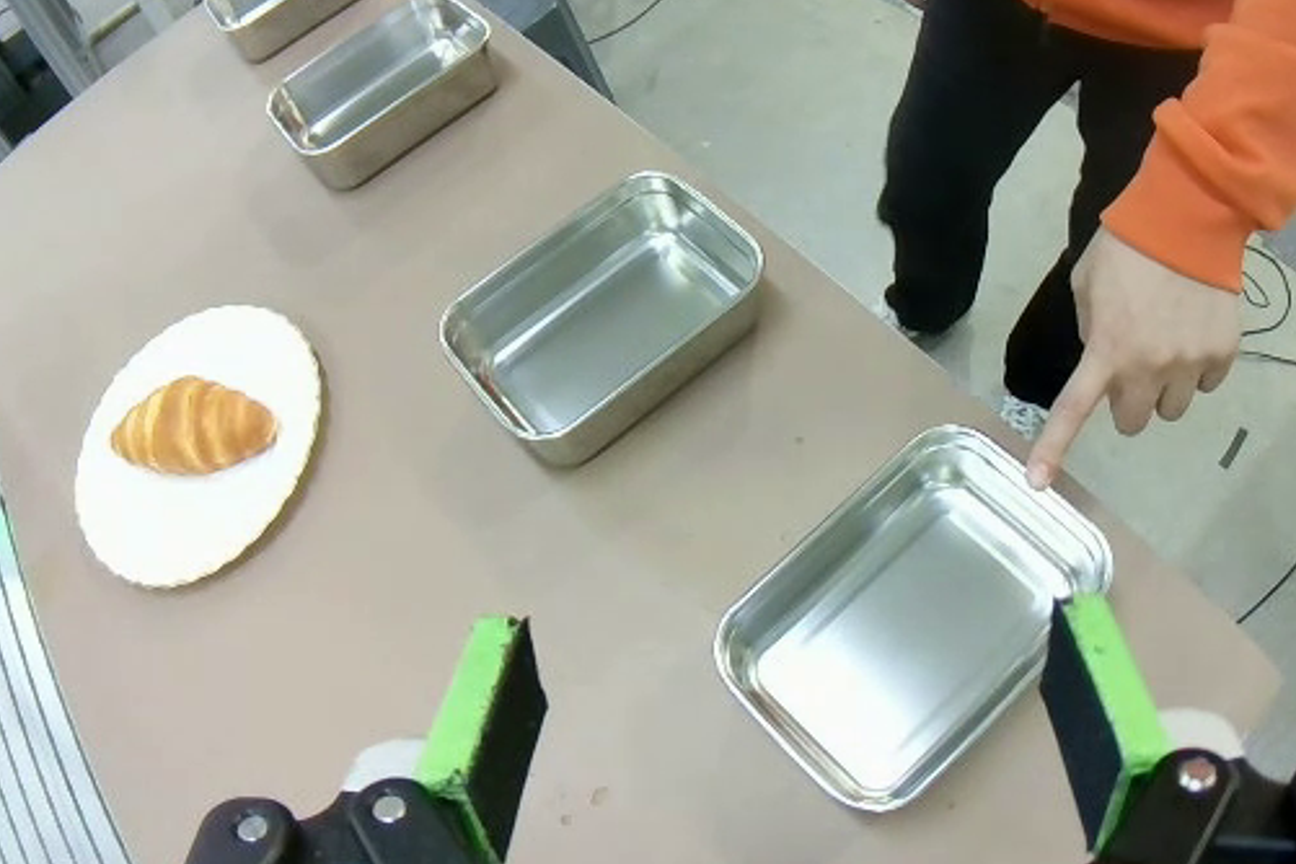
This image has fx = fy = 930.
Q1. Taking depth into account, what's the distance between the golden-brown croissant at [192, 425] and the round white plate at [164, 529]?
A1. about 3.0 inches

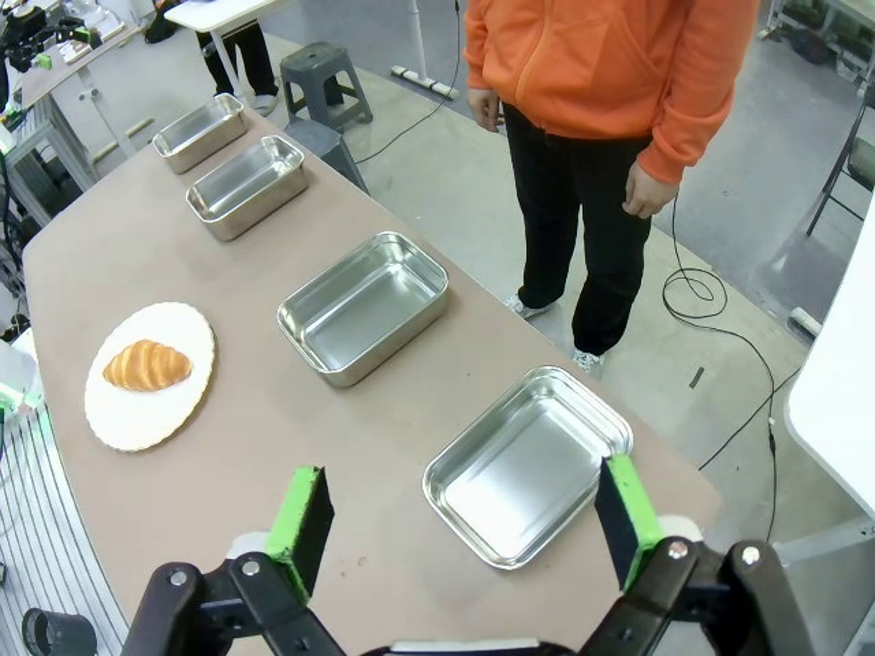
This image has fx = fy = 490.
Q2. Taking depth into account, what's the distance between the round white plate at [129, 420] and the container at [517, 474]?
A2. about 19.2 inches

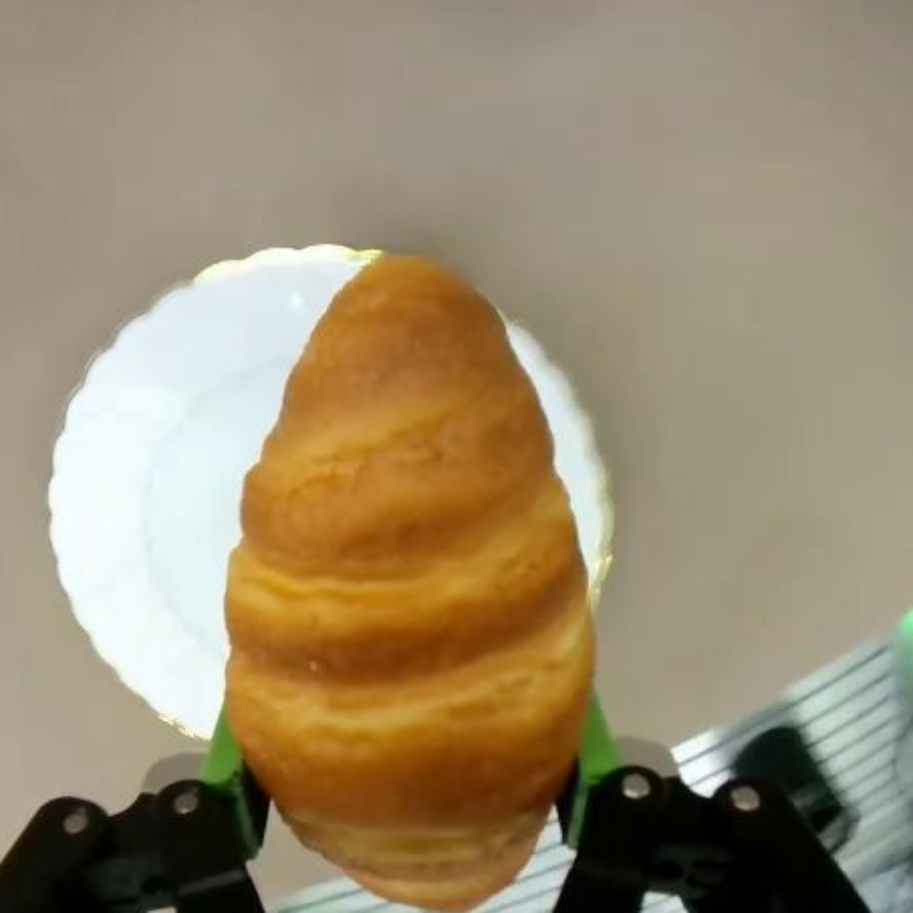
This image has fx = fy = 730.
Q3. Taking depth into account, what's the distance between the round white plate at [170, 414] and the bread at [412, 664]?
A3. about 7.4 inches

